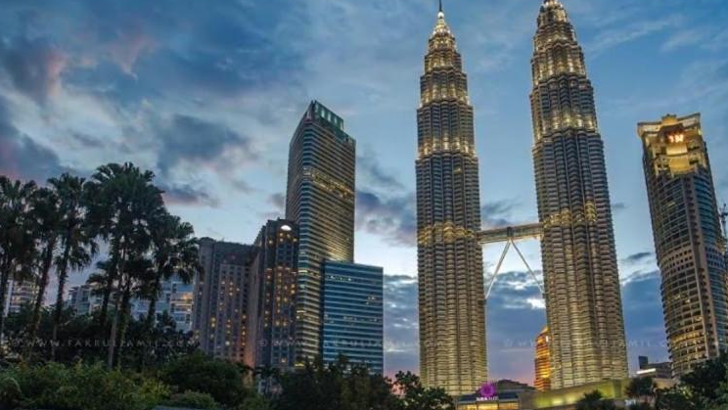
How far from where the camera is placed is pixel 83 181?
3579cm

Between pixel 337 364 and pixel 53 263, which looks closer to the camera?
pixel 53 263

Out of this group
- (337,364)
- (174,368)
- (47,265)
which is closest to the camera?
(47,265)

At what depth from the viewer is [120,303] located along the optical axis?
3658 centimetres

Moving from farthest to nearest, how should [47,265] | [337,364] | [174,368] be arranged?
1. [337,364]
2. [174,368]
3. [47,265]

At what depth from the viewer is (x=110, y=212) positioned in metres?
35.5

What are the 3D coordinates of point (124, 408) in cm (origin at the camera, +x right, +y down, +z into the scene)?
(-910, 774, 2132)

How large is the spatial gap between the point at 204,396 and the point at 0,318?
11885 millimetres

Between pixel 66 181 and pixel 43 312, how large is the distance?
2695 centimetres

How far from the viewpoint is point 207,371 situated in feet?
128

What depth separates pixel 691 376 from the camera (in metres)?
74.5

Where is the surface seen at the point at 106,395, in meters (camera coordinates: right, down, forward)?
(-9.73, 7.20, 21.18)

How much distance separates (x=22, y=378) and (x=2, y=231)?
557 inches

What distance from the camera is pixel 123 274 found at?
120 ft

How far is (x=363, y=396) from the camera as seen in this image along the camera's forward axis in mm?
49830

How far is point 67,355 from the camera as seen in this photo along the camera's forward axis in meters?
52.0

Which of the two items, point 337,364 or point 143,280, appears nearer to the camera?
point 143,280

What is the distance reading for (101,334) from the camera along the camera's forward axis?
3576 cm

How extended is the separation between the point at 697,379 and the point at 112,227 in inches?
2838

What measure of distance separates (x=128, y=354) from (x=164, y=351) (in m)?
9.94

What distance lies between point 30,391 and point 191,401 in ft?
31.0

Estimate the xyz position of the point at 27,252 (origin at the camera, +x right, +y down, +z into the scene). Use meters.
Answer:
(-19.10, 2.78, 32.58)
